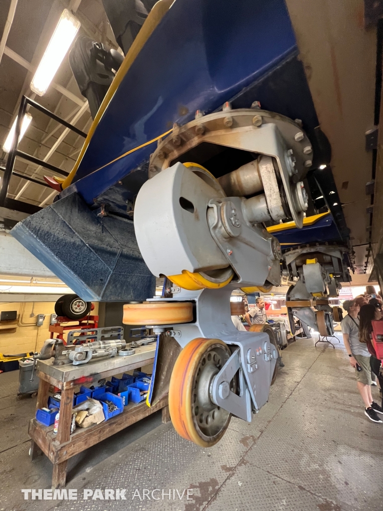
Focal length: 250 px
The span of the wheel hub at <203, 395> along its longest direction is 0.4 m.
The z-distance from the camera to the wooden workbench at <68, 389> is 2.0 m.
